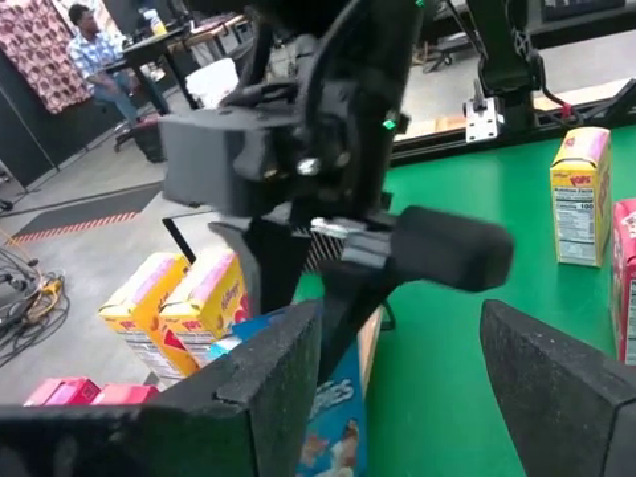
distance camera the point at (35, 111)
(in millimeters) ~5032 mm.
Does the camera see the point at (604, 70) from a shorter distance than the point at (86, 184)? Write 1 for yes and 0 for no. 1
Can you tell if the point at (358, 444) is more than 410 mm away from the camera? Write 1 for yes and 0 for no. 0
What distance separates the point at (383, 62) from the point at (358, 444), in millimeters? ~208 mm.
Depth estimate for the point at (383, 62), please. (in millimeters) ~190 mm.
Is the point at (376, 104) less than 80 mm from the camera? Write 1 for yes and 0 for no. 0
